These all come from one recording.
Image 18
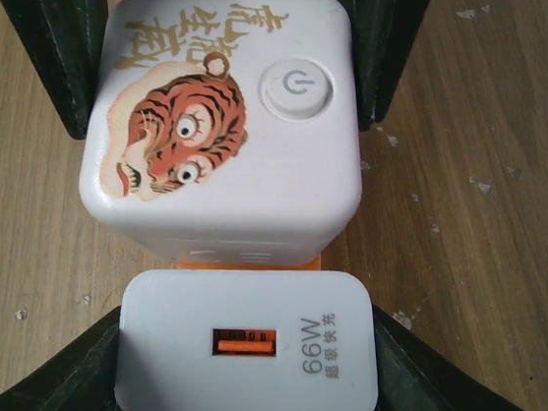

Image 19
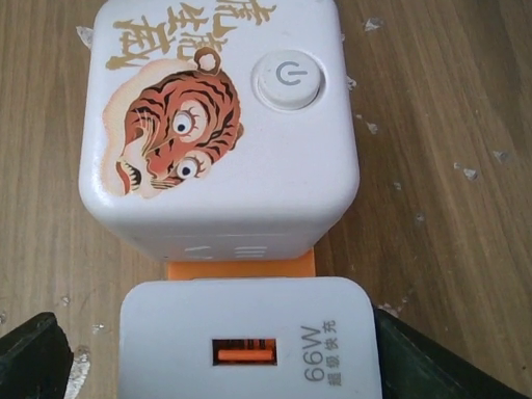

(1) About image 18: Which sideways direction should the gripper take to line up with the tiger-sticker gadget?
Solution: Left
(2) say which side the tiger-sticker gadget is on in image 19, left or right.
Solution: Left
